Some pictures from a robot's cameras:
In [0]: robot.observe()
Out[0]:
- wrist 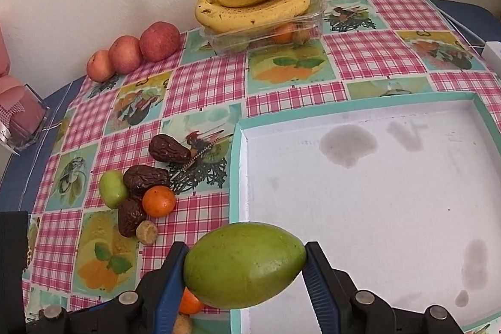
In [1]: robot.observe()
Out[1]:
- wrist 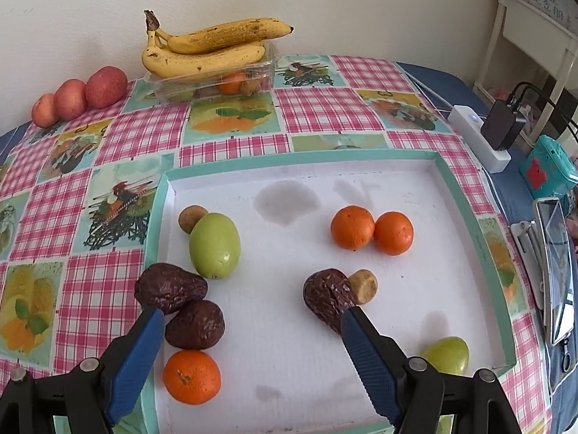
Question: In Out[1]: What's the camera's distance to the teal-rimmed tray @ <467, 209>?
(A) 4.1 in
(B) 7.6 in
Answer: (B) 7.6 in

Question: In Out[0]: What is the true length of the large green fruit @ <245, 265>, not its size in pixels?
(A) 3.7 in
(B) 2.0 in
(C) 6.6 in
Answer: (B) 2.0 in

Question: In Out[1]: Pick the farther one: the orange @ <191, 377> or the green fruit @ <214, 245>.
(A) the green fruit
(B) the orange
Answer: (A) the green fruit

